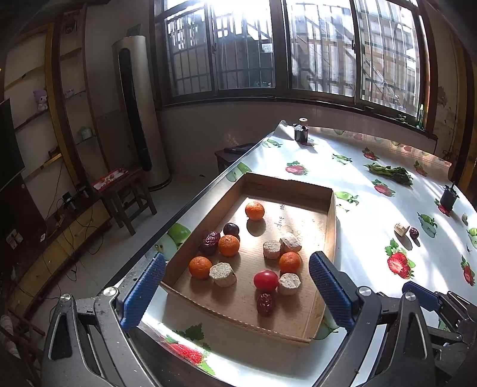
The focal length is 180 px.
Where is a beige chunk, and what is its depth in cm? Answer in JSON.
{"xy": [289, 242], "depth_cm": 26.0}
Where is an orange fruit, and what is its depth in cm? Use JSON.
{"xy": [199, 265], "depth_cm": 23.8}
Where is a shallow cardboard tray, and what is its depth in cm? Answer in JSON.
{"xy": [300, 208], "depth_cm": 35.4}
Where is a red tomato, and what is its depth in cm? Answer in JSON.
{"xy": [265, 281], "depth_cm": 21.2}
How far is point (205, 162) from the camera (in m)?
1.90
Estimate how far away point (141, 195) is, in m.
1.56
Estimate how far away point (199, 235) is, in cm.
29.1
